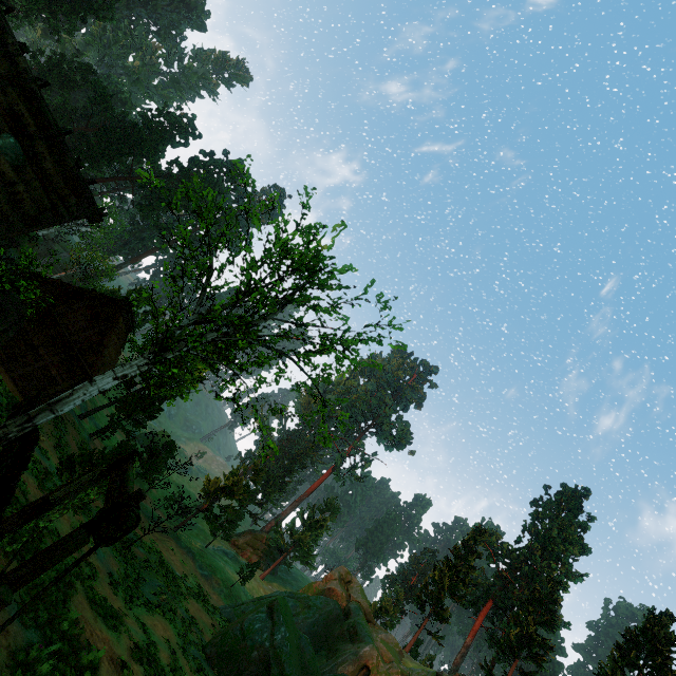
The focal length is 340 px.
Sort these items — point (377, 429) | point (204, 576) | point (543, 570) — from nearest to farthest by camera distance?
point (204, 576), point (543, 570), point (377, 429)

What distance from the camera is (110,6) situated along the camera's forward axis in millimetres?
52875

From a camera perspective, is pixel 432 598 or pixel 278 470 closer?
pixel 432 598

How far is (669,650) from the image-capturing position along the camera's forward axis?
27.5m

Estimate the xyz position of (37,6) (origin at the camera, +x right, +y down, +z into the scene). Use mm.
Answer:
(-45148, -49750, 50781)

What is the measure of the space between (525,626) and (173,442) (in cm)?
4036

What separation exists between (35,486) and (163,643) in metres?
9.60

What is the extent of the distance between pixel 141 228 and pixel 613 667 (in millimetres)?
97360

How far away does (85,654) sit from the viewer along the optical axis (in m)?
9.10

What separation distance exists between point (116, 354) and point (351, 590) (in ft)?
114

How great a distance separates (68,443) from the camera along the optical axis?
25453 millimetres

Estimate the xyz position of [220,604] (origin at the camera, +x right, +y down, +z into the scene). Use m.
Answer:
(-11.17, 25.30, 32.06)

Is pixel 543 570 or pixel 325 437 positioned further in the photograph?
pixel 543 570

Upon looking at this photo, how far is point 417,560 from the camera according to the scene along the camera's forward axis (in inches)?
2665

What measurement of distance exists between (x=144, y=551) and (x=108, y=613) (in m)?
14.7

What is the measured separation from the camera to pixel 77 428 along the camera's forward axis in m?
31.4

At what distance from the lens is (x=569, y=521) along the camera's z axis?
57.2 meters

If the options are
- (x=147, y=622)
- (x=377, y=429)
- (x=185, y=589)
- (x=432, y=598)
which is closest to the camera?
(x=147, y=622)

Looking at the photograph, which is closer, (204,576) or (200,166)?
(204,576)

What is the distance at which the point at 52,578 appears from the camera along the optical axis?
34.7 feet

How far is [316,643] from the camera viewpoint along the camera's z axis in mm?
30156

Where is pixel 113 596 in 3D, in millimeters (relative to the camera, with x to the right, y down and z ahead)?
(-11133, 12810, 16766)

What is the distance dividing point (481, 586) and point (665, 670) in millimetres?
25645
